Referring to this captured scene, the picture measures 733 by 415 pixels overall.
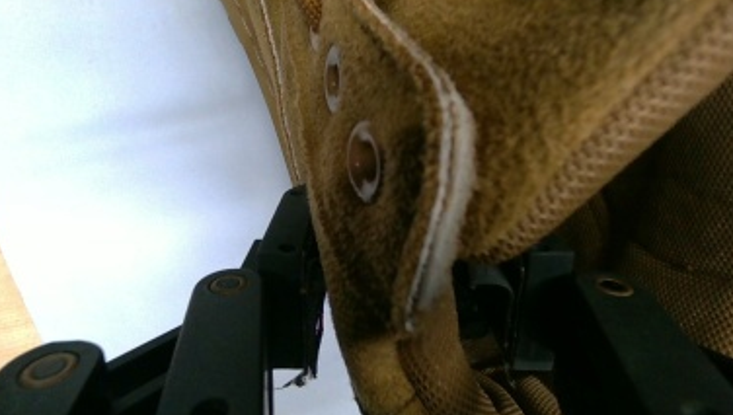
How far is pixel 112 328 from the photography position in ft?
0.617

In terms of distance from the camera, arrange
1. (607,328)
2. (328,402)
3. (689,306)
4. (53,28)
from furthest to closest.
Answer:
(328,402)
(53,28)
(689,306)
(607,328)

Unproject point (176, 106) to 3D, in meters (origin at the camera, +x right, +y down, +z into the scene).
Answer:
(-0.078, -0.042, 0.171)

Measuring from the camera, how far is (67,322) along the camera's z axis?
183mm

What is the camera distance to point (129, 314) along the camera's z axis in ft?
0.618

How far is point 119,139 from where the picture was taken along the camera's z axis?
169 mm

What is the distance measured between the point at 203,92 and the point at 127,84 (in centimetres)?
2.9

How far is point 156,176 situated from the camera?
0.176m

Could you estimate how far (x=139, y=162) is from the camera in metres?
0.173

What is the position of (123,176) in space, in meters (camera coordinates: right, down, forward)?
(-0.101, -0.013, 0.173)

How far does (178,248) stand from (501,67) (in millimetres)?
175

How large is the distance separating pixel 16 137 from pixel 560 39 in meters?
0.197

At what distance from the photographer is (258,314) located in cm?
6.3

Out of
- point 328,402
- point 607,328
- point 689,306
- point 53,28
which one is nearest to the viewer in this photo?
point 607,328

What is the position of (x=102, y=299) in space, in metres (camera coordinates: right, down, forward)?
(-0.116, 0.040, 0.184)

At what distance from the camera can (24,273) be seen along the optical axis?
0.175 meters

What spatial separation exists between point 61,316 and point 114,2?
0.437 ft

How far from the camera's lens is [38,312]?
0.590 feet

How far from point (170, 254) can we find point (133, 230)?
1.8 centimetres

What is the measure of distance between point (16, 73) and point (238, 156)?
8.7 cm

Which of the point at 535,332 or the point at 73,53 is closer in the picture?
the point at 535,332

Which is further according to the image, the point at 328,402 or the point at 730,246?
the point at 328,402

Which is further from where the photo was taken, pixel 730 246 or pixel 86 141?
pixel 86 141
